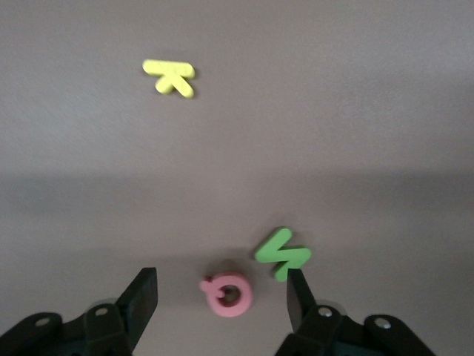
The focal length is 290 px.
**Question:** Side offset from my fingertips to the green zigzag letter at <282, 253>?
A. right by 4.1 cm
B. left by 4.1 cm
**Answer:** A. right by 4.1 cm

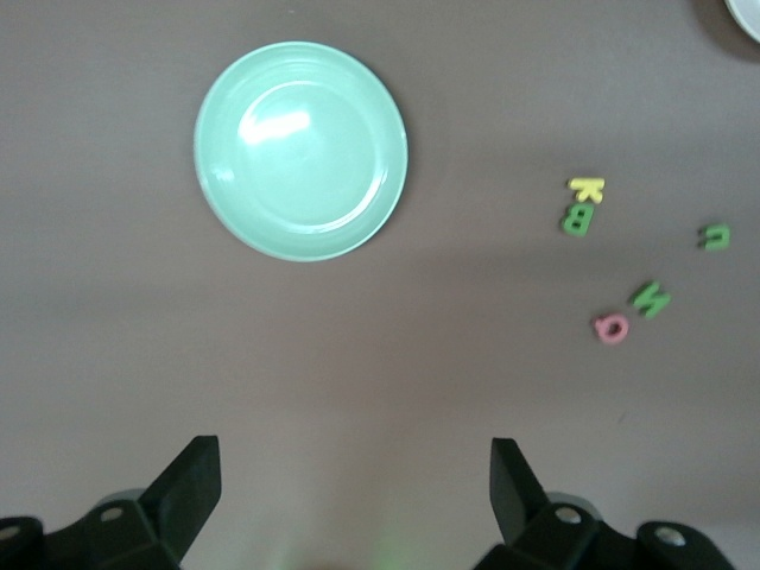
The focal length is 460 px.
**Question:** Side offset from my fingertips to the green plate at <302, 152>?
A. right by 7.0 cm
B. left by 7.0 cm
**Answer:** B. left by 7.0 cm

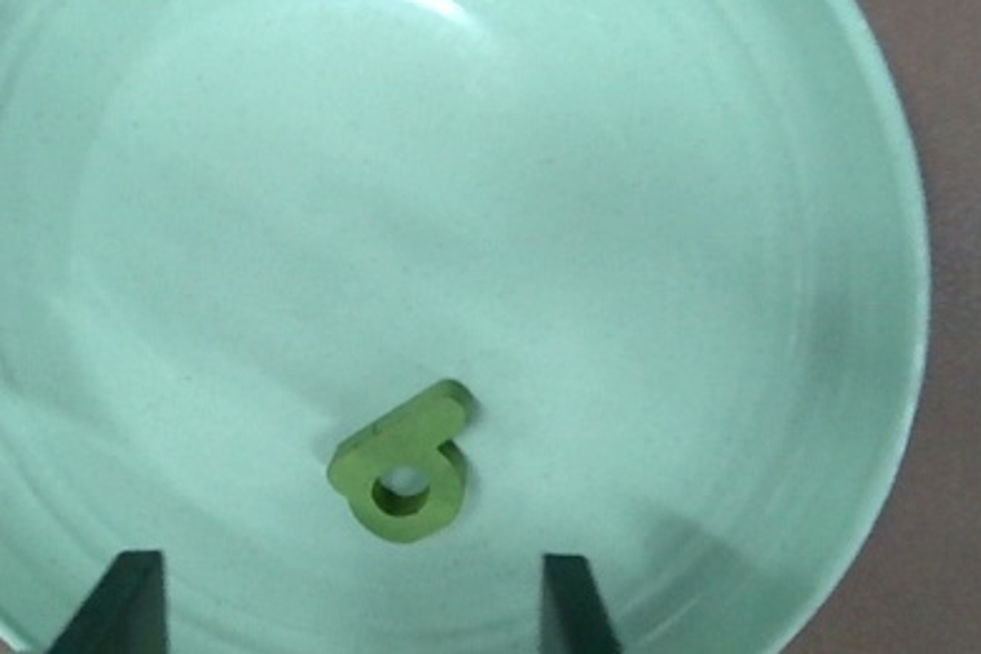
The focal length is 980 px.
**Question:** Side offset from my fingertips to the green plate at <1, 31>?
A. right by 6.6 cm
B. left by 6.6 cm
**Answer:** B. left by 6.6 cm

